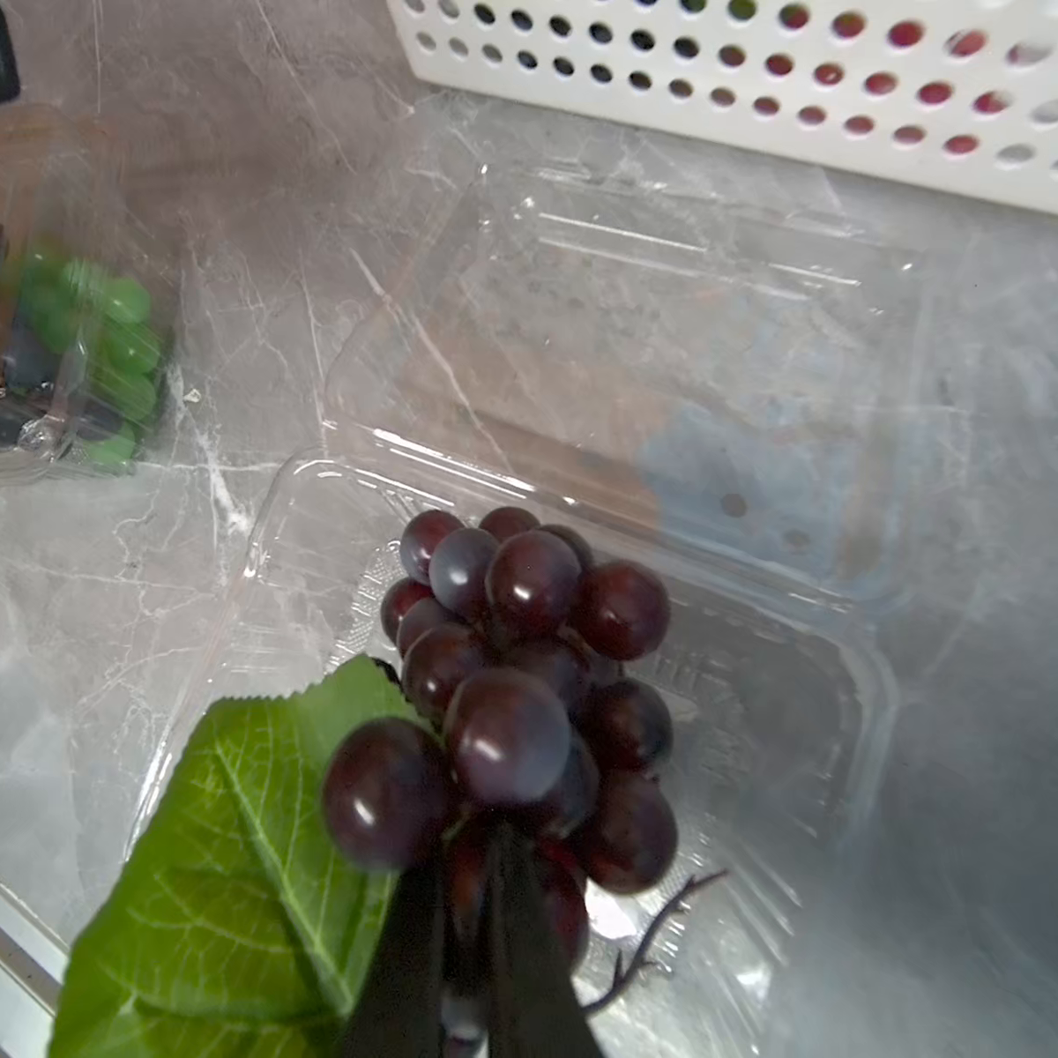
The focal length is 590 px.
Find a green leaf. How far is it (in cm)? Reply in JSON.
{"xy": [223, 953], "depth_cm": 8.1}
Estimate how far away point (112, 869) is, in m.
0.23
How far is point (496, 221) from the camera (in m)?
0.25
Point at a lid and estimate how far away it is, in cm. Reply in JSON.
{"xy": [640, 354], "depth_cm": 22.3}
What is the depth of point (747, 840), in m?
0.18
